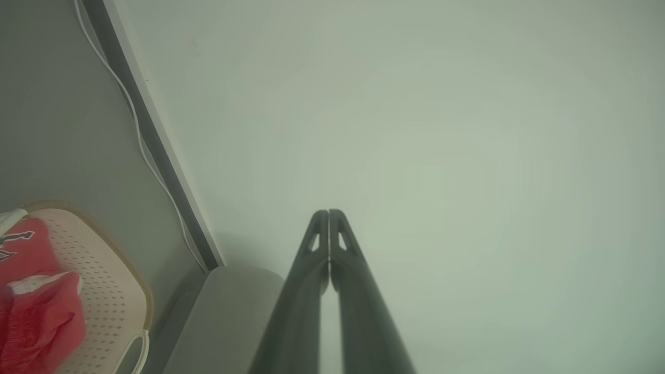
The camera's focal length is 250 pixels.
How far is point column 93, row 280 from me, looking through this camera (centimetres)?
41.9 centimetres.
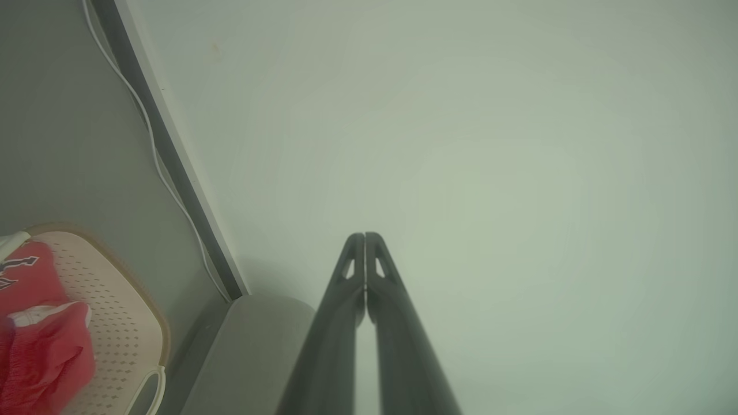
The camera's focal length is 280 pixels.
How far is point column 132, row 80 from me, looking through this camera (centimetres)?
55.9 centimetres.
